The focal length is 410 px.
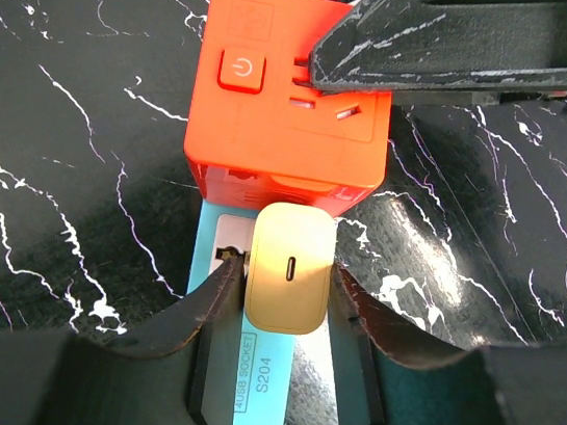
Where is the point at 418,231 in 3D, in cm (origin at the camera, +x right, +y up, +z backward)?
(7.6, -1.1, -22.6)

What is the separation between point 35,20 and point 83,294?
133mm

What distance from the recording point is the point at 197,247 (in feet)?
0.555

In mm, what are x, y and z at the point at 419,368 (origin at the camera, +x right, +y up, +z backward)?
(16, -19, -48)

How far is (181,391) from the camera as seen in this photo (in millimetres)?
61

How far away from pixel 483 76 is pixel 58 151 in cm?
18.0

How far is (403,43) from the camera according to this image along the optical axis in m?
0.114

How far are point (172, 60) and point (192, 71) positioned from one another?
1.1 cm

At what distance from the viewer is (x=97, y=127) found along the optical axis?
19.6cm

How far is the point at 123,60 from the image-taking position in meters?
0.203

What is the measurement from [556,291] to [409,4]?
214mm

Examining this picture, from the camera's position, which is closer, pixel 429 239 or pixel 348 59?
pixel 348 59

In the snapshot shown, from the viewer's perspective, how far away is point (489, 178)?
241 mm

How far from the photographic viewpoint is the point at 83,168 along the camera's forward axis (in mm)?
193

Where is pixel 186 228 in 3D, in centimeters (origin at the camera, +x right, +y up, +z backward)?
(-4.7, -0.8, -20.0)

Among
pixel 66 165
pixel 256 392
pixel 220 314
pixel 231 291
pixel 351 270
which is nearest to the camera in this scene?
pixel 220 314

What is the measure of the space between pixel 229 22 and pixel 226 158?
42mm

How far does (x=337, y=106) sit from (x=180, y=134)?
10.7 cm

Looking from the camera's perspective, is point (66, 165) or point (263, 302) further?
point (66, 165)

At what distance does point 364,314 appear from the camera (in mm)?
95

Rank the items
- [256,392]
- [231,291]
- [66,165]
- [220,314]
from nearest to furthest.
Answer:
[220,314], [231,291], [256,392], [66,165]

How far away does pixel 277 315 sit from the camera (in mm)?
131

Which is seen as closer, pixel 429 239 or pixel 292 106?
pixel 292 106
